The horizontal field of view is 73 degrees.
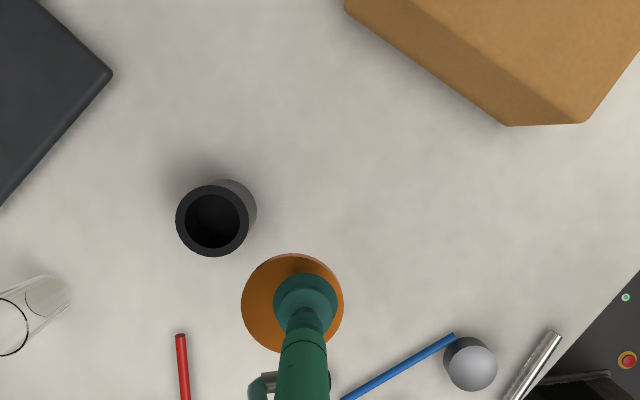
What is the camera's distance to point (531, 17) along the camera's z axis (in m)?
0.319

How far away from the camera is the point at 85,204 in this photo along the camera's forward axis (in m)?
0.474

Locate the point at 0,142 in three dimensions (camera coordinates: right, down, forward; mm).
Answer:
(-330, -59, 445)

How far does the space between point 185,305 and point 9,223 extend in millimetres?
212

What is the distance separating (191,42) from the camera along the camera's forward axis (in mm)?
451

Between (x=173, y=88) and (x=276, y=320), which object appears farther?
(x=173, y=88)

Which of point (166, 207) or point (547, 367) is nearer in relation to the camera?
point (166, 207)

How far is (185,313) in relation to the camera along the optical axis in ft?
1.623

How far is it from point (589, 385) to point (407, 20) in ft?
3.530

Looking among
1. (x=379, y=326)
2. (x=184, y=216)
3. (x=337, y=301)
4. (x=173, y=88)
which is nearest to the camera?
(x=337, y=301)

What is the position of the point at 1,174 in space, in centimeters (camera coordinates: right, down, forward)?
(-33.3, -2.7, 45.0)

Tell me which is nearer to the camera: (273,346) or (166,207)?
(273,346)

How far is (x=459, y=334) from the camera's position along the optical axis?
0.505 m

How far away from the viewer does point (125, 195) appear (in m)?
0.474

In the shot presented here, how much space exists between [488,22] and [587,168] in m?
0.254

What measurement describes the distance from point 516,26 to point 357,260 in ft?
0.919

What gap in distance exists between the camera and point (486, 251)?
0.490 metres

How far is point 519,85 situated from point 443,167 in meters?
0.148

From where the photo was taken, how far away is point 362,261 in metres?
0.490

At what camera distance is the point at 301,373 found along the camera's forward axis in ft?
0.450

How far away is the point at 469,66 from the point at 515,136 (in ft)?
0.469

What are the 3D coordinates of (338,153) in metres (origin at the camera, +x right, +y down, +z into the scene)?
(0.020, -0.051, 0.471)

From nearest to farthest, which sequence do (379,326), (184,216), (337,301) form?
1. (337,301)
2. (184,216)
3. (379,326)
